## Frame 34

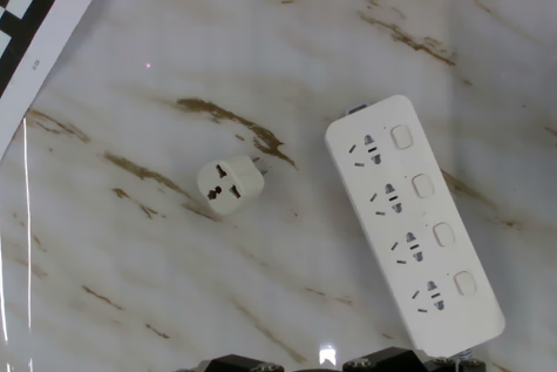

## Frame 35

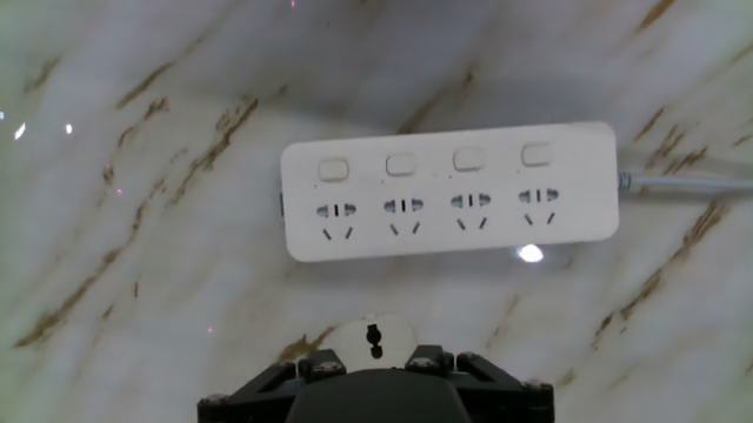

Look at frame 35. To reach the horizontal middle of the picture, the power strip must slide left.
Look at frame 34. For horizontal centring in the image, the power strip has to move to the left.
